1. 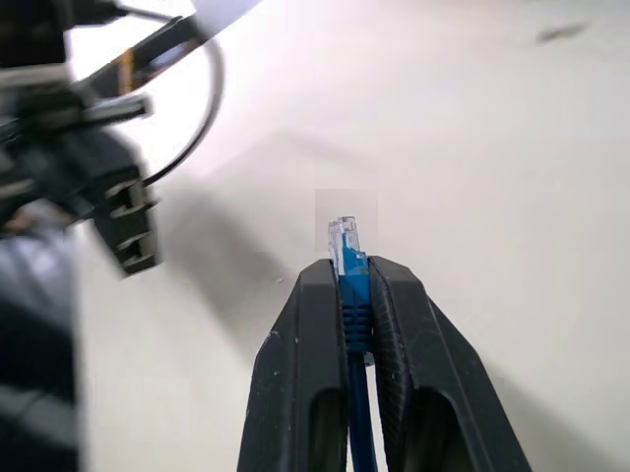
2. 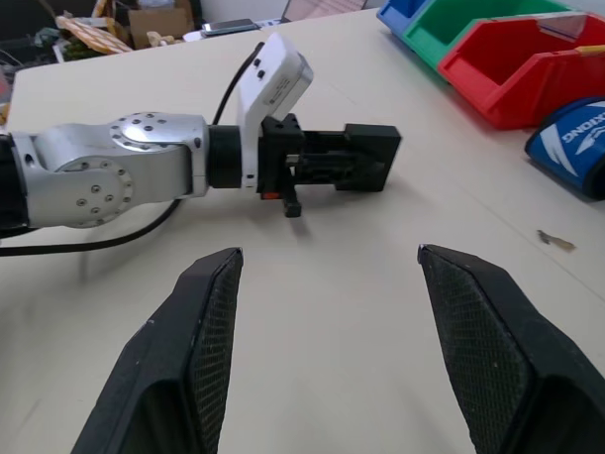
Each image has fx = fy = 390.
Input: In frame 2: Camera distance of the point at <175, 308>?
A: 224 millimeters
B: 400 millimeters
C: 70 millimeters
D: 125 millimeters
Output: C
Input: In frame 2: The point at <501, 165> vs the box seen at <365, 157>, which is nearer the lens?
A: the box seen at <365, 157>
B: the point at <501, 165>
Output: A
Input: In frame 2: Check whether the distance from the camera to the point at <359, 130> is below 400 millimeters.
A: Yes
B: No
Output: A
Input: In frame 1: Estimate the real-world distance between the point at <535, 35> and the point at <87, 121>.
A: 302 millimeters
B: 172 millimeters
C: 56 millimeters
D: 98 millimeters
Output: A
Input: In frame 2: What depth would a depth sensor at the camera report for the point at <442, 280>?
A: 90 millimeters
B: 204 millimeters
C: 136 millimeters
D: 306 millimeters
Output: A
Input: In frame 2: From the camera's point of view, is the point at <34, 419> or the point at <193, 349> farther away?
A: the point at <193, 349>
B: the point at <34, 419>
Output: B
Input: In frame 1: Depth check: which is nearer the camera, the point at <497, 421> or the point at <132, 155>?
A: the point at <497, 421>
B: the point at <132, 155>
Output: A
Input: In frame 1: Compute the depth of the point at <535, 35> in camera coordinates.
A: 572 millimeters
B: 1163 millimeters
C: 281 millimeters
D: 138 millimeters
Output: C
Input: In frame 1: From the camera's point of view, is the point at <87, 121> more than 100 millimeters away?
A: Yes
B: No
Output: A
